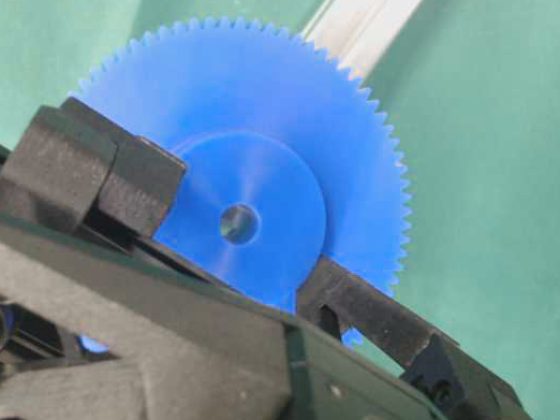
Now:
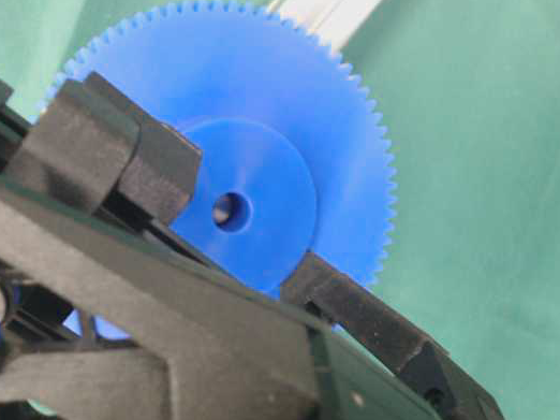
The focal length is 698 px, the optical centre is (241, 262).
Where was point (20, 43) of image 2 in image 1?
[66, 48]
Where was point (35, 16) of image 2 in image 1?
[80, 23]
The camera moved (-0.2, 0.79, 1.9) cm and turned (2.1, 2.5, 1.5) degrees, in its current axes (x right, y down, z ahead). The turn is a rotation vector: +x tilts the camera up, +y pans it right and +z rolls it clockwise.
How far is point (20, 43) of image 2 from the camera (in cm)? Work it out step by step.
Same point in image 1: (66, 48)
Lens distortion: small
Without the rotation = (66, 48) rotated by (-2.1, -2.5, -1.5) degrees = (30, 78)
Parallax in y = 78 − 43 = 35 px
Pixels from centre = 78 − 262 = -184 px
Depth = (focal length × move down − pixels from centre × move ahead) / parallax = (698 × 0.79 − (-184) × 1.9) / 35 = (551.42 − (-349.6)) / 35 = 901.02 / 35 = 25.7 cm
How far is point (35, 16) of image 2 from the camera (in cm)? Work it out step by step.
Same point in image 1: (80, 23)
Lens distortion: small
Without the rotation = (80, 23) rotated by (-2.1, -2.5, -1.5) degrees = (44, 53)
Parallax in y = 53 − 16 = 37 px
Pixels from centre = 53 − 262 = -209 px
Depth = (focal length × move down − pixels from centre × move ahead) / parallax = (698 × 0.79 − (-209) × 1.9) / 37 = (551.42 − (-397.1)) / 37 = 948.52 / 37 = 25.6 cm
